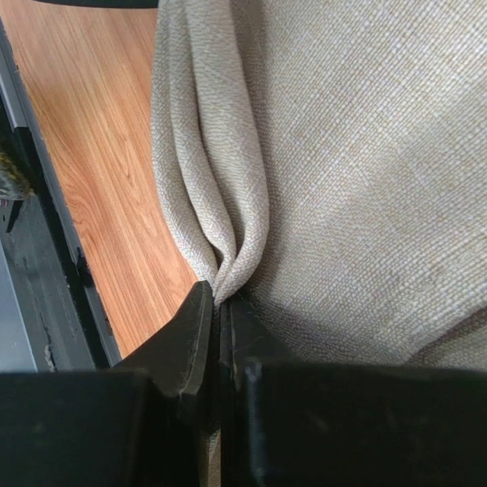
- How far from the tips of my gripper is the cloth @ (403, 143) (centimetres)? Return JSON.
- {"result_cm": 7.8}
